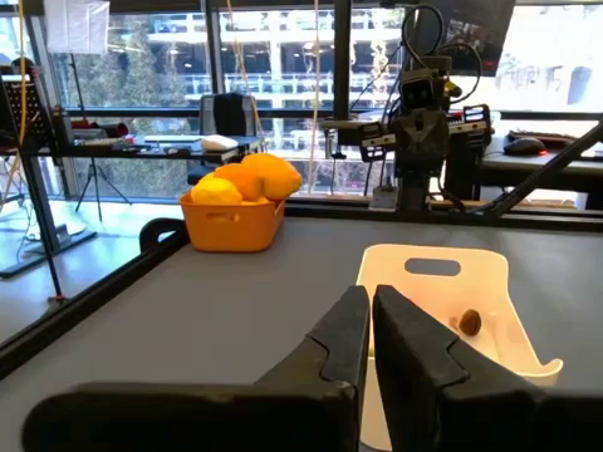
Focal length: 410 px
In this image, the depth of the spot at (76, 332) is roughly 44 cm.
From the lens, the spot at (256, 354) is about 39 cm away.
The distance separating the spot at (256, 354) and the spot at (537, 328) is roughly 29 cm.
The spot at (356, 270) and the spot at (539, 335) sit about 24 cm from each other.
